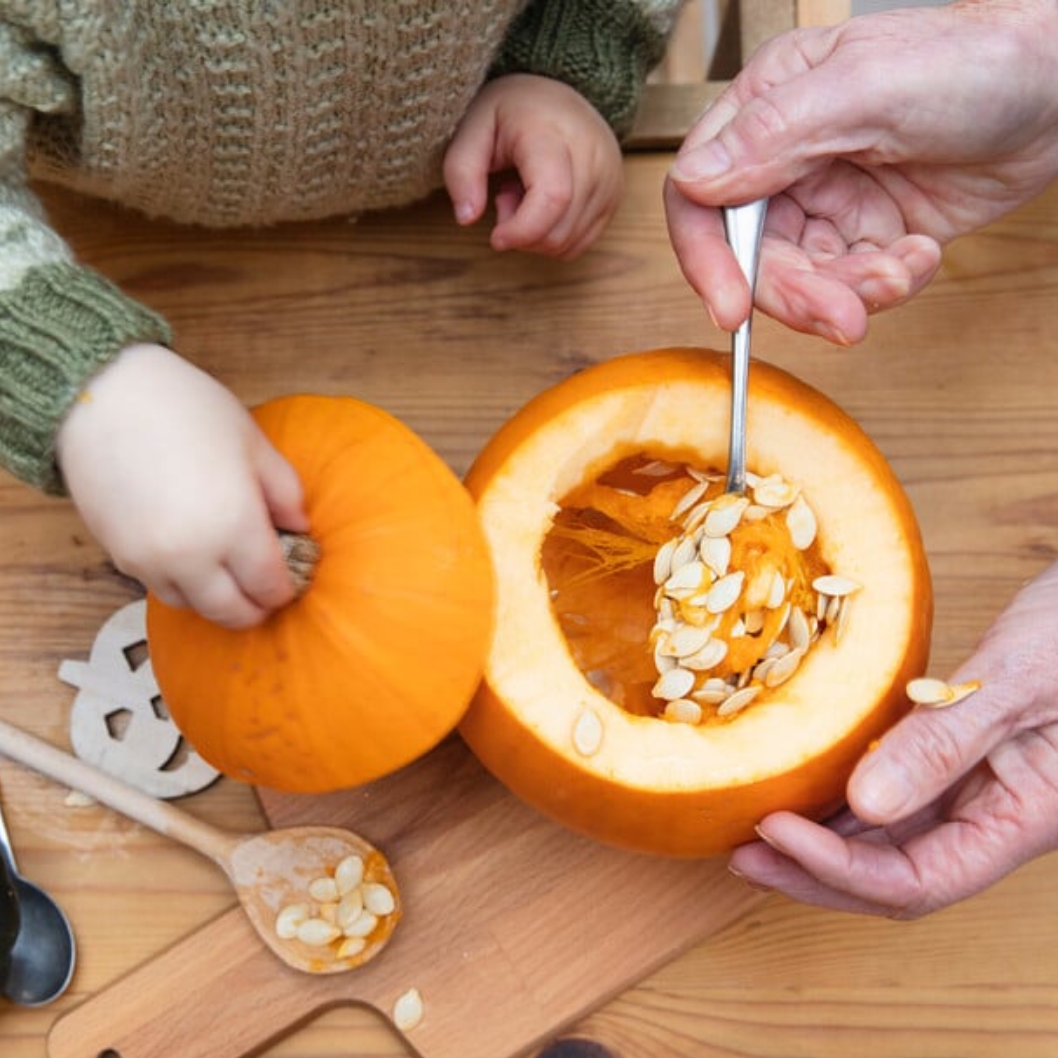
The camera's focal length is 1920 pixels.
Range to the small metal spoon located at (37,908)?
28.8 inches
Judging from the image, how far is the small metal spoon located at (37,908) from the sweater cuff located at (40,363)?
9.4 inches
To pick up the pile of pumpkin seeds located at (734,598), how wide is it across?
2.7 inches
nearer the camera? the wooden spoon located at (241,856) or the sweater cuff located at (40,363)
the sweater cuff
